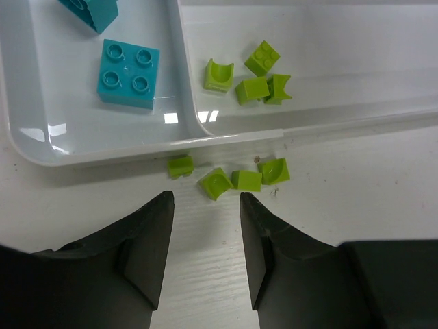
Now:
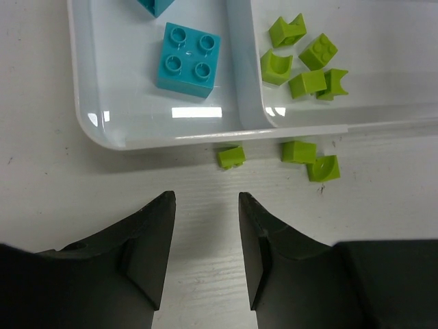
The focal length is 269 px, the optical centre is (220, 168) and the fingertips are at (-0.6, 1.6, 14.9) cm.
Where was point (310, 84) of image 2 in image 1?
[252, 91]
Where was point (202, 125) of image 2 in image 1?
[148, 136]
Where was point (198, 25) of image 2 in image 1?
[139, 40]
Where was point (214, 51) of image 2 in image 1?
[153, 64]
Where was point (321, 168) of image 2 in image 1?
[271, 172]
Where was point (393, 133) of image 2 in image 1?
[345, 133]
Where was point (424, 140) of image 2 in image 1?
[378, 138]
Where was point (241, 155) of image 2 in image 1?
[190, 163]
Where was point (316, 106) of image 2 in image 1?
[266, 111]
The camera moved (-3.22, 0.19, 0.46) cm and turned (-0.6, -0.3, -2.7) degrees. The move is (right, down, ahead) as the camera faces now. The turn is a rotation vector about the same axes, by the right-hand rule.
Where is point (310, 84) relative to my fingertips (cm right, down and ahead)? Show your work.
Match in image 1: (252, 91)
Lens distortion: small
With the camera's turn undone = (252, 91) rotated by (0.6, 0.3, 2.7) degrees = (257, 90)
Disparity in x = 257 − 310 = -53 px
Pixels from centre = 257 − 220 = 37 px
Depth = (focal length × move right − pixels from centre × move ahead) / disparity = (269 × (-3.22) − 37 × 0.46) / (-53) = (-866.18 − 17.02) / (-53) = -883.2 / (-53) = 16.7 cm
Right of the camera = (x − centre x) × depth / focal length = (310 − 220) × 16.7 / 269 = 5.6 cm
Down from the camera = (y − centre y) × depth / focal length = (84 − 168) × 16.7 / 269 = -5.2 cm
Offset = (right, down, depth) − fingertips = (5.6, -5.2, 16.7) − (-0.6, 1.6, 14.9) = (6.2, -6.8, 1.8) cm
Between the fingers? no
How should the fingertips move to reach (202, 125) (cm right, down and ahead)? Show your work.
Match in image 1: (148, 136)
Lens distortion: small
With the camera's turn undone = (148, 136) rotated by (0.6, 0.3, 2.7) degrees = (151, 130)
Disparity in x = 151 − 202 = -51 px
Pixels from centre = 151 − 220 = -69 px
Depth = (focal length × move right − pixels from centre × move ahead) / disparity = (269 × (-3.22) − (-69) × 0.46) / (-51) = (-866.18 − (-31.74)) / (-51) = -834.44 / (-51) = 16.4 cm
Right of the camera = (x − centre x) × depth / focal length = (202 − 220) × 16.4 / 269 = -1.1 cm
Down from the camera = (y − centre y) × depth / focal length = (125 − 168) × 16.4 / 269 = -2.6 cm
Offset = (right, down, depth) − fingertips = (-1.1, -2.6, 16.4) − (-0.6, 1.6, 14.9) = (-0.5, -4.2, 1.5) cm
Between the fingers? no
